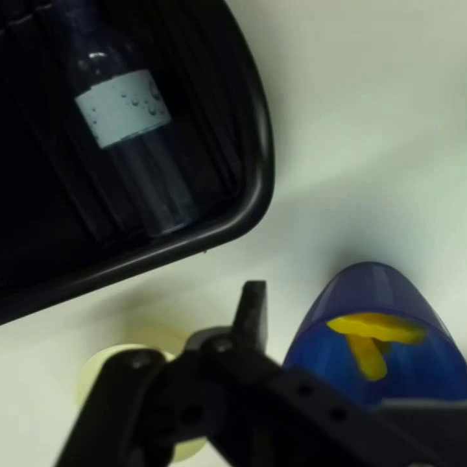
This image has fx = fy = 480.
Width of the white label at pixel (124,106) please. approximately 3.6 cm
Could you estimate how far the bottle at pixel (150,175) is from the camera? approximately 23.0 cm
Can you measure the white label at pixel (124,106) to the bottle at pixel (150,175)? approximately 3.4 cm
